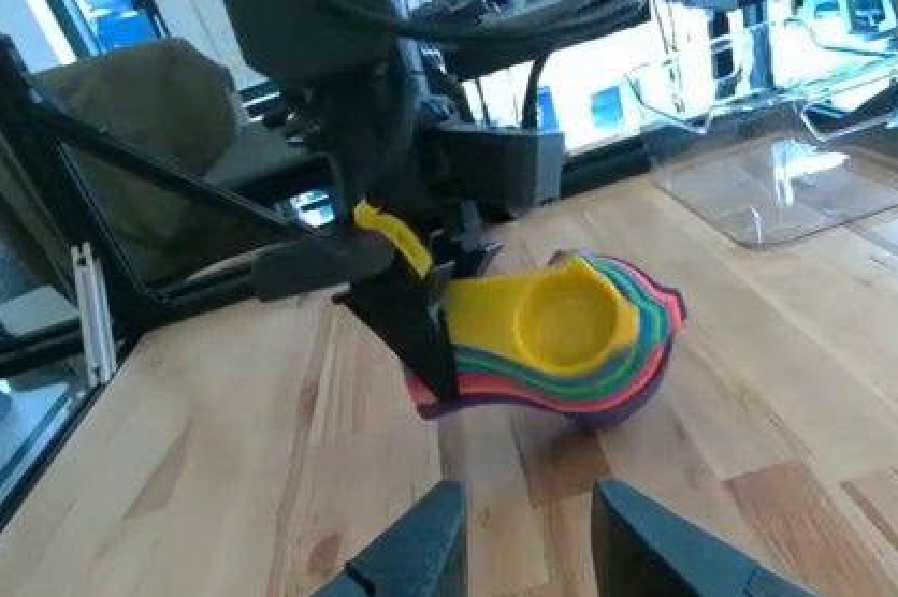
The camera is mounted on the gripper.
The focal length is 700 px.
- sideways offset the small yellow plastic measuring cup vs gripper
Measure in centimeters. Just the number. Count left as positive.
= -2.7
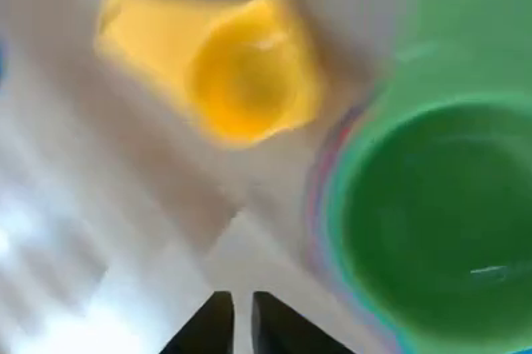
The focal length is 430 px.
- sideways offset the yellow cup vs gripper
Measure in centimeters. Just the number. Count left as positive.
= +0.5
